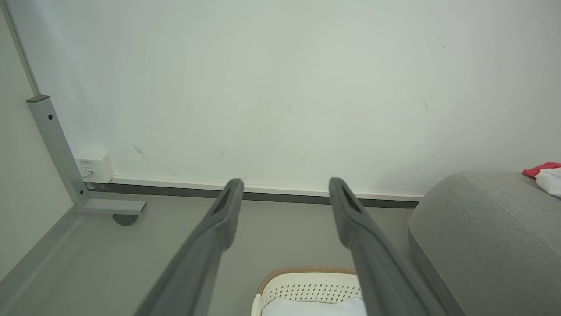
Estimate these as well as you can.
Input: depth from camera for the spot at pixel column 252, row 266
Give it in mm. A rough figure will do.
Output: 599mm
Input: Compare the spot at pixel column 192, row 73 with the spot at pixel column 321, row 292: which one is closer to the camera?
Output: the spot at pixel column 321, row 292
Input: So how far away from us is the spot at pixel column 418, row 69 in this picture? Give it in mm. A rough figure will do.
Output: 604mm
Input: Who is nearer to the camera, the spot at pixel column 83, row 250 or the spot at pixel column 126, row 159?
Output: the spot at pixel column 83, row 250
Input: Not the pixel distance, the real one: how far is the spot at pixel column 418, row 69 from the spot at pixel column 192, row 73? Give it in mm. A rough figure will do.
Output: 642mm
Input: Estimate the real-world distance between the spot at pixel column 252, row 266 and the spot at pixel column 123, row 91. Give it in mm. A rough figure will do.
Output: 611mm
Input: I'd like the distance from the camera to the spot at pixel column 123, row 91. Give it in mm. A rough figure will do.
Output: 582mm
